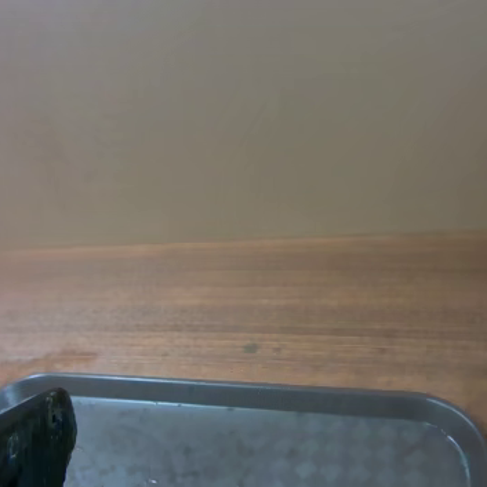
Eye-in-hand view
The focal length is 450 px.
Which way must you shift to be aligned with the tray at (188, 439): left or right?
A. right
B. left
B
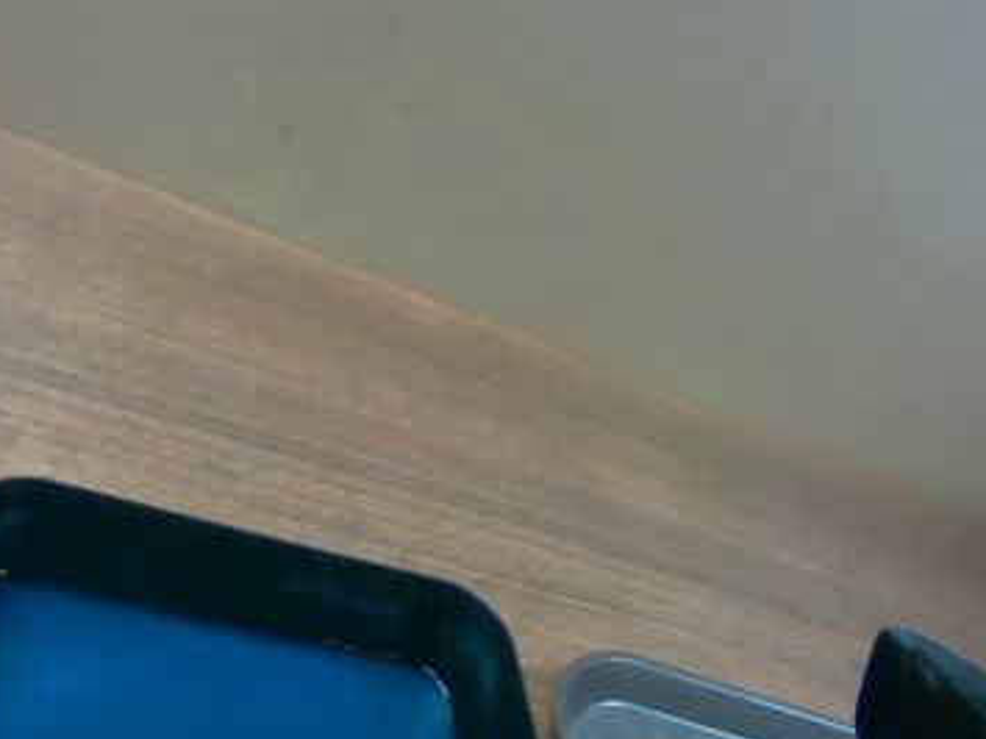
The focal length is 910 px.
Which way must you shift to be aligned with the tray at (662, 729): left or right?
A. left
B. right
B
